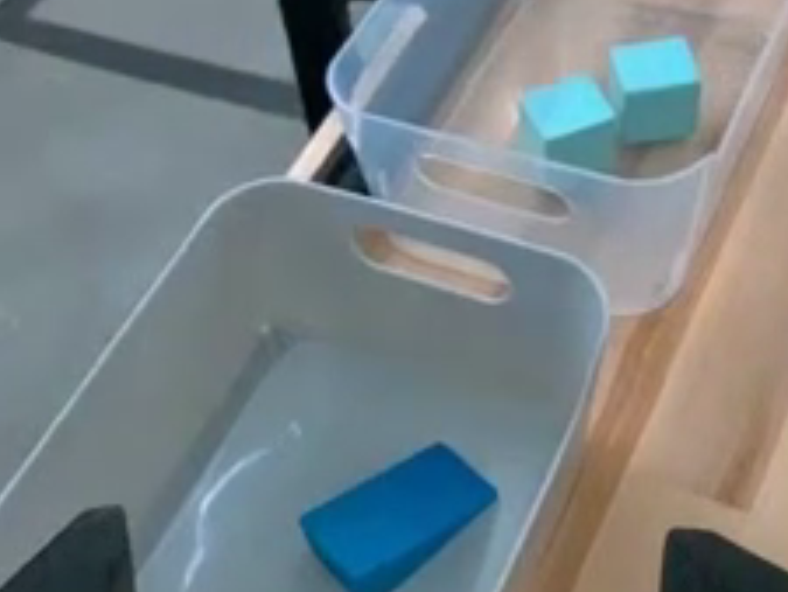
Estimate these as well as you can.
After a horizontal flip of the image, would the teal block at pixel (653,64) sit on the right side of the blue block at pixel (397,516)? Answer: no
An instruction says 'move ___ from the teal block at pixel (653,64) to reach the blue block at pixel (397,516)' in the camera's view. Which word would make it wrong, left or right? Answer: right
